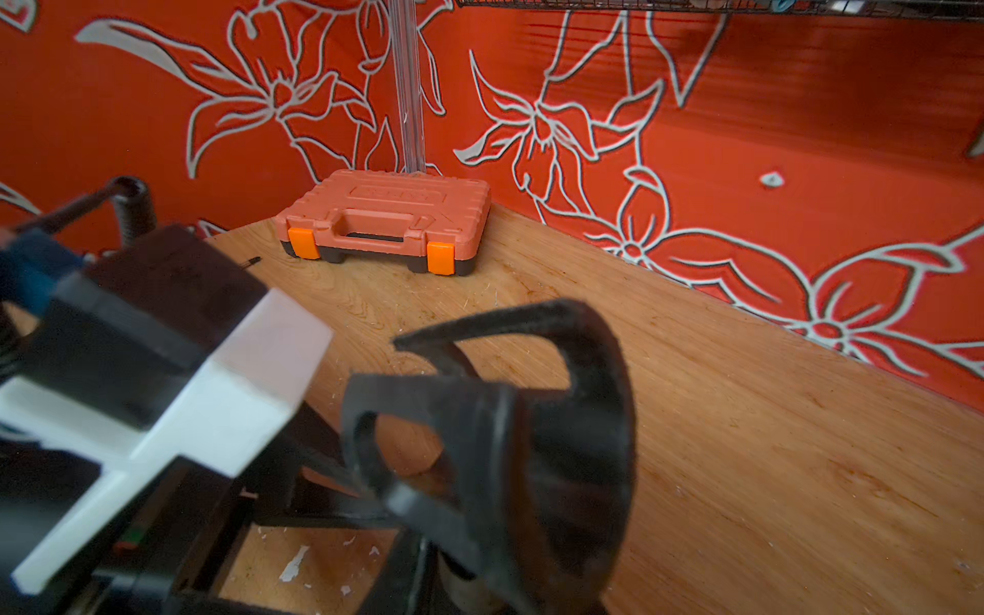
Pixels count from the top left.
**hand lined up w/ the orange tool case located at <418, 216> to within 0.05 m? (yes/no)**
no

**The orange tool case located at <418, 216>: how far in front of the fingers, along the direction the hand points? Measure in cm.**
approx. 39.8 cm

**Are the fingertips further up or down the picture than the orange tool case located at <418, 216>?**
down

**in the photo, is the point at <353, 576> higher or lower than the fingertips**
lower

